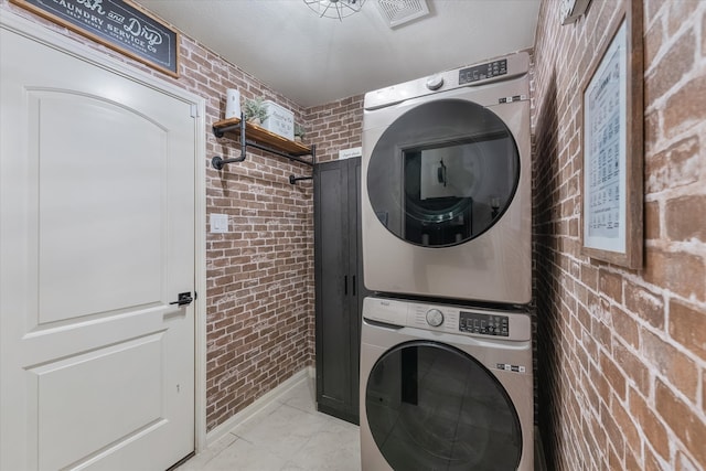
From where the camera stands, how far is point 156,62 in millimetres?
1736

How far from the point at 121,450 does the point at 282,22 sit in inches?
104

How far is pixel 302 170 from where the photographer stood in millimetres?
2922

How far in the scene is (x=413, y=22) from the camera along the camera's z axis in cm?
181

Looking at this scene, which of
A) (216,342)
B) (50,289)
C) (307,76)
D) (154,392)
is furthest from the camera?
(307,76)

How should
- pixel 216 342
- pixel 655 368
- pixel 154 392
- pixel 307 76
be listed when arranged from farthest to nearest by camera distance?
pixel 307 76 > pixel 216 342 > pixel 154 392 > pixel 655 368

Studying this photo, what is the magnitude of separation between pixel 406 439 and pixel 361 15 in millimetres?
2337

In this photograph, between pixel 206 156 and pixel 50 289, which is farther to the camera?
pixel 206 156

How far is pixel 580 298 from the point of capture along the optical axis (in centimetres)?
95

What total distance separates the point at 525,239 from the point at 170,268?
194cm

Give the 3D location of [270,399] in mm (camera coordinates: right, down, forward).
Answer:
(-710, 1421, 2479)

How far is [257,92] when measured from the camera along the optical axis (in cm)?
246

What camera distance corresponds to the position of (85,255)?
1.43 meters

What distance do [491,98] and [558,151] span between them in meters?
0.40

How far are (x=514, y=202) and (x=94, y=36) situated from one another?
2.20 m

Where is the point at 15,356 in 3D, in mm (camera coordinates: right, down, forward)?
(-1456, 524, 1239)

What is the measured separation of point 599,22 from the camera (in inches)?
29.3

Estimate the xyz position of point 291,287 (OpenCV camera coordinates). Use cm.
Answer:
(-59, 50, 275)

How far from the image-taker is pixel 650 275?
510mm

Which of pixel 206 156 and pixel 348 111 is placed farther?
pixel 348 111

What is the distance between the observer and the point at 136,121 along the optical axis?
1630mm

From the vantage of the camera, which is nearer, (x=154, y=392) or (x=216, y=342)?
(x=154, y=392)

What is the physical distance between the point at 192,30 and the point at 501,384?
2.62m
